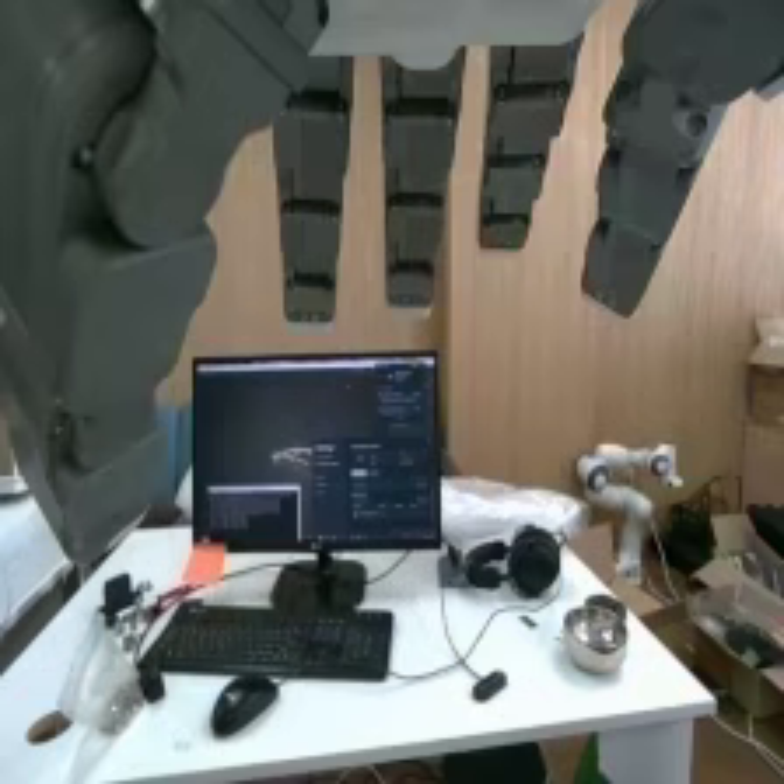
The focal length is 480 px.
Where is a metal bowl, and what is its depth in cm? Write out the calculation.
Position in the image: (593, 638)
Opposite edges: (565, 640), (624, 640)
Span in pixels = 624 - 565 = 59 px
Real span ~ 10.6 cm
Depth = focal length * real span / span in pixels = 480 * 10.6 / 59 = 86.2 cm
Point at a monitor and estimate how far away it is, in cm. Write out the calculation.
Position in the image: (292, 453)
Opposite edges: (194, 453), (439, 453)
Span in pixels = 439 - 194 = 245 px
Real span ~ 53.4 cm
Depth = focal length * real span / span in pixels = 480 * 53.4 / 245 = 104.6 cm
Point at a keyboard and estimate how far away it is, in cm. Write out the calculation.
Position in the image: (201, 638)
Opposite edges: (163, 636), (391, 649)
Span in pixels = sqrt((391 - 163)**2 + (649 - 636)**2) = 228 px
Real span ~ 43.4 cm
Depth = focal length * real span / span in pixels = 480 * 43.4 / 228 = 91.4 cm
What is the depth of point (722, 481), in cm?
300.6
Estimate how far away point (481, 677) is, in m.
0.825
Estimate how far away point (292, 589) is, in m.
1.045
